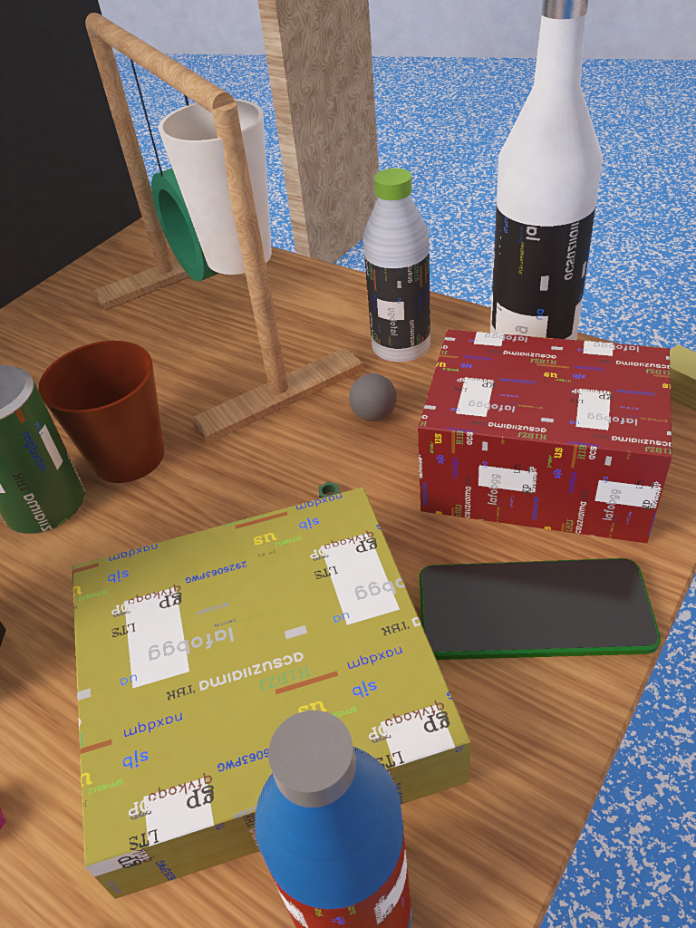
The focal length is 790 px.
Prompt: What distance is the box at (235, 671) from the camera at, in centimetres? A rough figure will do.
Response: 46 centimeters

Prompt: Is point (90, 399) more remote from the camera than the cup at (211, 179)?
Response: yes

Prompt: How far does the phone at (537, 609) lie from the point of view of this shot, in centimetres? A rough figure will do.
Response: 52 centimeters

Prompt: Camera-to-bottle at (547, 190) range, in centimetres? A rough figure will do.
Response: 57 centimeters

Prompt: What is the true 3D distance from point (90, 399) to the phone at (537, 609), in centimetres? A rough figure will do.
Response: 40 centimeters

Prompt: Compared to point (393, 861), how much farther from the lens is point (269, 724), in centimetres? A rough figure will do.
Response: 12 centimeters

Prompt: Estimate depth: point (188, 563). Measure in centimetres. A rough figure will do.
Response: 52 centimeters

Prompt: how far between the bottle at (547, 190) and the cup at (211, 179)
Measure in centimetres. A rough figure will do.
Response: 24 centimeters

